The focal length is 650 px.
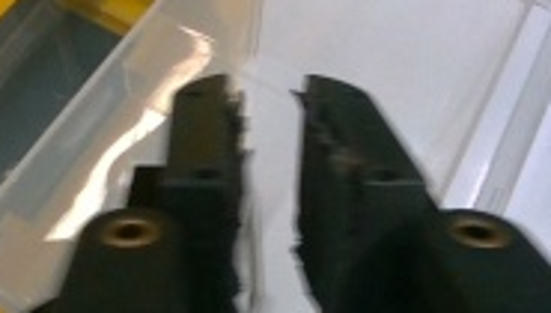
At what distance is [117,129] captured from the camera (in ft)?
0.493

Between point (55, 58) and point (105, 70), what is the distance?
0.382 feet

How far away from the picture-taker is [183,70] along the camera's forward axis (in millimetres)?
171

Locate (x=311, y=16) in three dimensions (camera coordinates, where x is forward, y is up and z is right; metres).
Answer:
(0.201, 0.044, 0.010)

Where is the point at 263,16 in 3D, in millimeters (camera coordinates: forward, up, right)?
(209, 46, -4)

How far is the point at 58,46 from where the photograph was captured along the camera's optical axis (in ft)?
0.768

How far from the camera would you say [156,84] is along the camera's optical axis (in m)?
0.159

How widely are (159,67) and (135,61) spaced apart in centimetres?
1.5

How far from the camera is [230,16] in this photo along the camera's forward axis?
18.5cm

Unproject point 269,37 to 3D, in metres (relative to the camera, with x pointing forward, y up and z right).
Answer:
(0.216, 0.040, -0.003)

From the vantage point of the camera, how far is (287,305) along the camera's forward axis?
306 millimetres

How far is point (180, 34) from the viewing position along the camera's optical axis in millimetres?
156

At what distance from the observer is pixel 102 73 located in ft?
0.417

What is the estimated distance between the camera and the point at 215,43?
0.187 metres

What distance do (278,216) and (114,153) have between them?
177 mm
